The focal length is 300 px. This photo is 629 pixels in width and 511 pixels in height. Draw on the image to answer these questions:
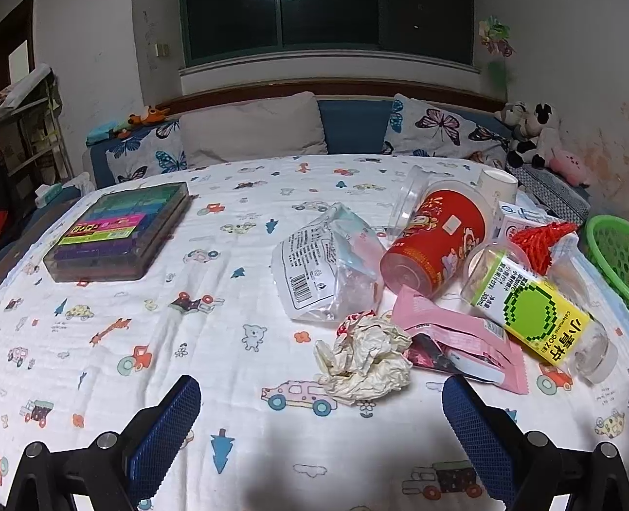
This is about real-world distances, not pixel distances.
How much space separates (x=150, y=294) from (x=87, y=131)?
1715 millimetres

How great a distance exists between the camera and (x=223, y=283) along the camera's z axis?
0.303m

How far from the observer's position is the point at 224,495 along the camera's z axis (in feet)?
0.444

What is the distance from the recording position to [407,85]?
4.677ft

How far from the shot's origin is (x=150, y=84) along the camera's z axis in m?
1.303

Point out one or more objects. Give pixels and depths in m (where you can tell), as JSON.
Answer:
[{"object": "red cup", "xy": [434, 245], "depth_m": 0.241}, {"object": "clear plastic bag", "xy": [325, 269]}, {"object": "yellow-green labelled bottle", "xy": [539, 313], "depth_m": 0.185}, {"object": "pink wrapper", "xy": [461, 337], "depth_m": 0.189}, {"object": "crumpled paper ball", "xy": [364, 359], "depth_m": 0.170}]

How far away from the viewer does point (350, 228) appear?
0.305 meters

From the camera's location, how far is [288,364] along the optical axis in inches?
8.67

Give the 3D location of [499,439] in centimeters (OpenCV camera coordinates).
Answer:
(5.1, 4.8, 5.9)

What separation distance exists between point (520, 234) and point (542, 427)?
0.190 metres

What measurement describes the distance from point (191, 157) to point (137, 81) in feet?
2.194

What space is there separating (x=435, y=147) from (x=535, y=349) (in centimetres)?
114.7

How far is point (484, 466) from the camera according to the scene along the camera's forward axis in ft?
0.198

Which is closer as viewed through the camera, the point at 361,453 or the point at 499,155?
the point at 361,453

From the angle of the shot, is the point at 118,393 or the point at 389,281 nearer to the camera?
the point at 118,393

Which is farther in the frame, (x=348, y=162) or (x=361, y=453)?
(x=348, y=162)

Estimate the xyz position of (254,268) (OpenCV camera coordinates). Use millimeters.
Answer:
(-65, 13, 324)

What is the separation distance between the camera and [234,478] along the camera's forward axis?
0.478 ft
